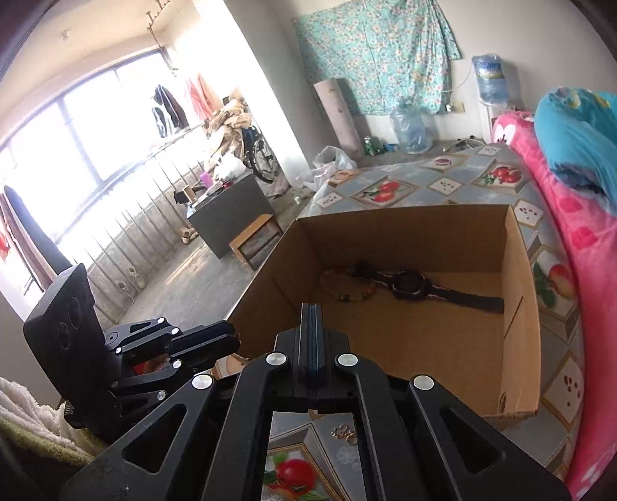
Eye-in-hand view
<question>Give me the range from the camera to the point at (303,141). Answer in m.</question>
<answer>About 1.812m from the camera.</answer>
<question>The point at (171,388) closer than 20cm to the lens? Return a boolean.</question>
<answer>true</answer>
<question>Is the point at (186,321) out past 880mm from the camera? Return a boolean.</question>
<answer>true</answer>
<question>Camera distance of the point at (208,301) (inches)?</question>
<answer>Roughly 53.5in.</answer>
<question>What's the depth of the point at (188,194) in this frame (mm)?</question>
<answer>Looks like 1630mm.</answer>
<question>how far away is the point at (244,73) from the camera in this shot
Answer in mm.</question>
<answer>Approximately 1495mm.</answer>
